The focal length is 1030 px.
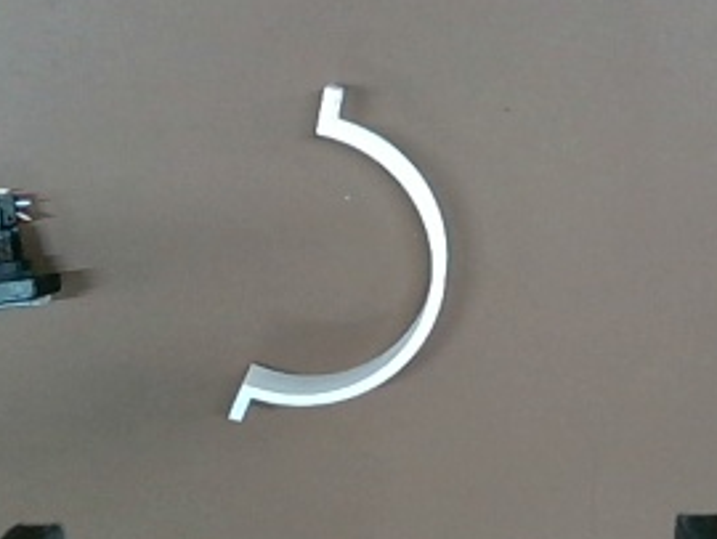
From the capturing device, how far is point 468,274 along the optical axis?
0.576 m

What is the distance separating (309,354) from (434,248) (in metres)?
0.098

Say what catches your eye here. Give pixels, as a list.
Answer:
- white half ring (436, 264)

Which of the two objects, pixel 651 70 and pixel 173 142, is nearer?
pixel 651 70

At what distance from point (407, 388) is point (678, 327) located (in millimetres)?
157

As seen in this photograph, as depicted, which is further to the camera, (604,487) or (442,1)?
(604,487)

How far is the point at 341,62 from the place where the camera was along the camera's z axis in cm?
55.2

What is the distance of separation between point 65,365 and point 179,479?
0.307 feet

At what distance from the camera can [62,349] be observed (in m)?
0.612

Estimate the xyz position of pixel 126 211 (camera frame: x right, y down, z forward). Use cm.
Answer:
(-12.9, -3.4, 58.7)

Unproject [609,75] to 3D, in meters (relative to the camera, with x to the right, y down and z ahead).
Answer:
(0.135, -0.104, 0.539)

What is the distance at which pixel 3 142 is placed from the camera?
583 mm

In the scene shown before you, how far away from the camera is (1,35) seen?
0.567m

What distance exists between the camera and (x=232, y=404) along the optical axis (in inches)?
23.62

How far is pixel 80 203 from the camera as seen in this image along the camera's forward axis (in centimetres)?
58.8

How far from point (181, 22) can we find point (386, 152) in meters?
0.132

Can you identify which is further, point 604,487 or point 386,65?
point 604,487

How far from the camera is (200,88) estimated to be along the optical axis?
1.849 feet
